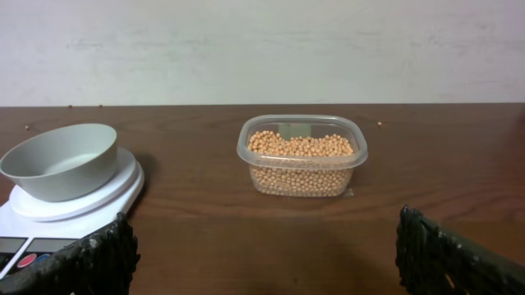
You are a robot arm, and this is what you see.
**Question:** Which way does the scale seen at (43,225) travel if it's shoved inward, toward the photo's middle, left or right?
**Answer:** Right

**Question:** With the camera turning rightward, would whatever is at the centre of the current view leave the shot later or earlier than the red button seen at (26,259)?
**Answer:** Later

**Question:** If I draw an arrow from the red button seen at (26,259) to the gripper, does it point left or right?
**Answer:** Right

